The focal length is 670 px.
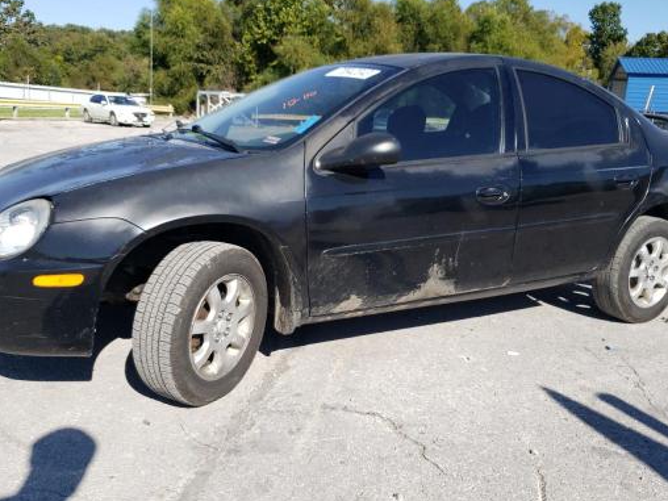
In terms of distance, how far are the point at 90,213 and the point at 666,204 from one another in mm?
3760

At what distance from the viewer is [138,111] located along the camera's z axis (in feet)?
95.2

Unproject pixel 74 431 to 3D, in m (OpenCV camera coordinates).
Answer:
(-1.11, 0.78, 2.88)

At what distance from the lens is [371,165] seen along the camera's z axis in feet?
10.6

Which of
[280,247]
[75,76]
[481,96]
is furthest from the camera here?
[75,76]

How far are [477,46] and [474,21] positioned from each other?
4.38 m

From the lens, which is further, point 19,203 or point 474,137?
point 474,137

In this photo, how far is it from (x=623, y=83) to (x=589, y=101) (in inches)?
1738

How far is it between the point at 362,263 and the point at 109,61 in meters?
76.2

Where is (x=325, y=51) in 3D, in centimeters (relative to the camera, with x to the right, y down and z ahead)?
(-57, -1332, 4522)

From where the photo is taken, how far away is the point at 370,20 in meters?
43.9

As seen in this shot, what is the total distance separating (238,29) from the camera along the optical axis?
2022 inches

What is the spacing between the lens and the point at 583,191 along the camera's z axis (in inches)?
160

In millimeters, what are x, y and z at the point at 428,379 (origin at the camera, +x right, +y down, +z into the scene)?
(501, 687, 3583)

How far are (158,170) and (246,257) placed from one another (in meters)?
0.56

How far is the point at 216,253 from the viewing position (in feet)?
9.96

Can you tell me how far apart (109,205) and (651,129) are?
11.8ft

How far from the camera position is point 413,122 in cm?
363

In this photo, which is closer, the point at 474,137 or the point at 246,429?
the point at 246,429

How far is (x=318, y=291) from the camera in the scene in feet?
11.0

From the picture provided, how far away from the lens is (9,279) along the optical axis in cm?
277

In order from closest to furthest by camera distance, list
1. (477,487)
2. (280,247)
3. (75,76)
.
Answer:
(477,487) → (280,247) → (75,76)

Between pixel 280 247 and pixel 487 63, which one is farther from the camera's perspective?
pixel 487 63
